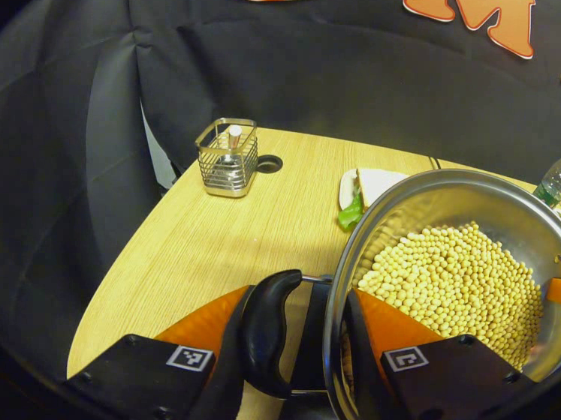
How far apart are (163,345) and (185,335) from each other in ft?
0.068

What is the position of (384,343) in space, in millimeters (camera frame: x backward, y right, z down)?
(-85, 45, 70)

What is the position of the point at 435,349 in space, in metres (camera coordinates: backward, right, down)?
(-0.065, 0.059, 0.065)

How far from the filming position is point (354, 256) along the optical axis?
0.478 ft

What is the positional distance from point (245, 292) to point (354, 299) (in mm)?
72

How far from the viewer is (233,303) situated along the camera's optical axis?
0.453 ft

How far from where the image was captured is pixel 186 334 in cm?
9.6

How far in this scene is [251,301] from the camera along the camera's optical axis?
137 mm

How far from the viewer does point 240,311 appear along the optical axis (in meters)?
0.128

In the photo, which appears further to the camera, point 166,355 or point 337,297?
point 337,297

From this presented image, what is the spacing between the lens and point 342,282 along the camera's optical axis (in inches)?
5.33

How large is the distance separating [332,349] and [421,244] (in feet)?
0.521

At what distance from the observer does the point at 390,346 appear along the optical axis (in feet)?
0.269

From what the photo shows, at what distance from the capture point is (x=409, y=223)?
206 mm

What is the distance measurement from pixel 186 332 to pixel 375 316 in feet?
0.323

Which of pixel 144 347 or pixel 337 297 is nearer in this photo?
pixel 144 347

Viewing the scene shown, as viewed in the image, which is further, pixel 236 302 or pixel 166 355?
pixel 236 302

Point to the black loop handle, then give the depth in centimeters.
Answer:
[267,329], 11.6 centimeters
